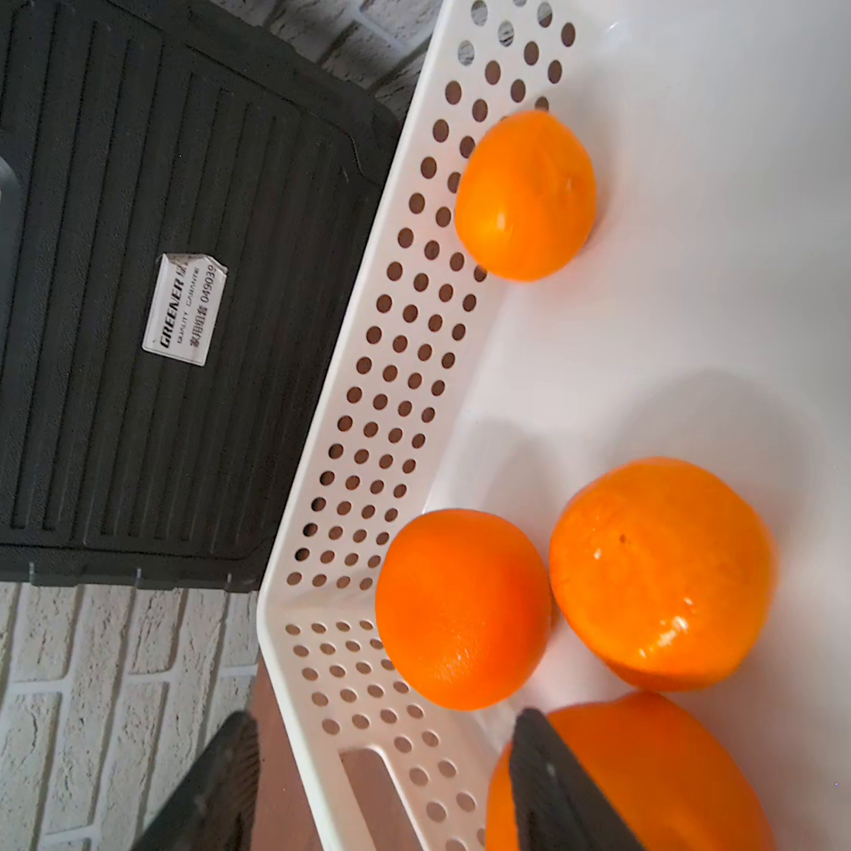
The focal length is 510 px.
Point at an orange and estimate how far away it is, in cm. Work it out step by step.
Pixel: (526, 192)
Edge pixels: (472, 154), (583, 243)
Span in the image = sqrt((583 - 472)**2 + (243 - 154)**2) = 142 px
Physical span ~ 5.3 cm
Depth = focal length * physical span / span in the image = 510 * 5.3 / 142 = 19.0 cm
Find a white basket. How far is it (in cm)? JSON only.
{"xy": [805, 280], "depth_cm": 15.0}
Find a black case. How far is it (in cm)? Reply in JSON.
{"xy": [78, 459], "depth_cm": 33.0}
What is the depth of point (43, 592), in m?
0.442
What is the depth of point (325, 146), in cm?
34.2
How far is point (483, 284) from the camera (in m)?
0.248
